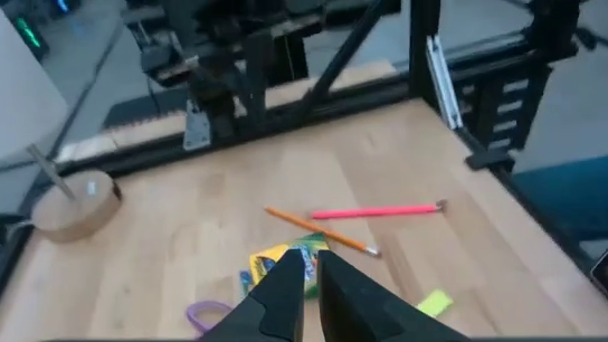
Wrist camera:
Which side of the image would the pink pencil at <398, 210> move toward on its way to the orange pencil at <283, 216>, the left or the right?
left
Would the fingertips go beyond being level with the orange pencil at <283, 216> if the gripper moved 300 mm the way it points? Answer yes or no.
No
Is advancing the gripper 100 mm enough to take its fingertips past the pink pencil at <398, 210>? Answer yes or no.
No
